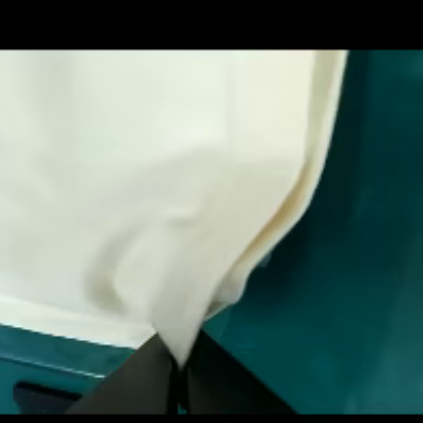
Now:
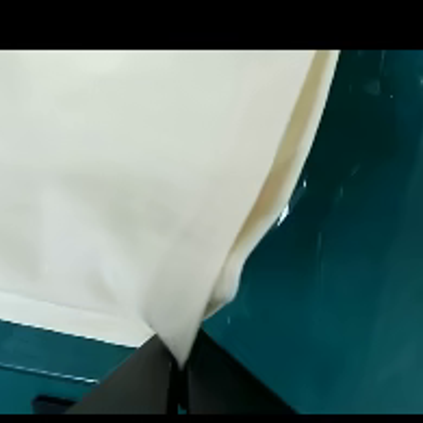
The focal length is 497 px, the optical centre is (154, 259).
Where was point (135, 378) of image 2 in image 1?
on the gripper
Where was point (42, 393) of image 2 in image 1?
[23, 381]
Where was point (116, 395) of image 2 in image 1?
on the gripper
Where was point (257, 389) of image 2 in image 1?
on the gripper
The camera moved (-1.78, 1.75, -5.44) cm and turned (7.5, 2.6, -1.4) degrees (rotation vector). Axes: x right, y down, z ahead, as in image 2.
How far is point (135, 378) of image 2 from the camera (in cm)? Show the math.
Match in image 1: it moves with the camera, so can't triangulate
Depth ≈ 12.1 cm
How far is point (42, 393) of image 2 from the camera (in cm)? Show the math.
Match in image 1: (23, 381)
Lens distortion: small
Without the rotation = (23, 381) rotated by (-7.5, -2.6, 1.4) degrees = (-12, 451)
Disparity in y = 451 - 393 = 58 px
Pixels from centre = 451 - 259 = 192 px
Depth = (focal length · move down - pixels from centre · move ahead) / disparity = (497 · 1.75 - 192 · (-5.44)) / 58 = (869.75 - (-1044.48)) / 58 = 1914.23 / 58 = 33.0 cm
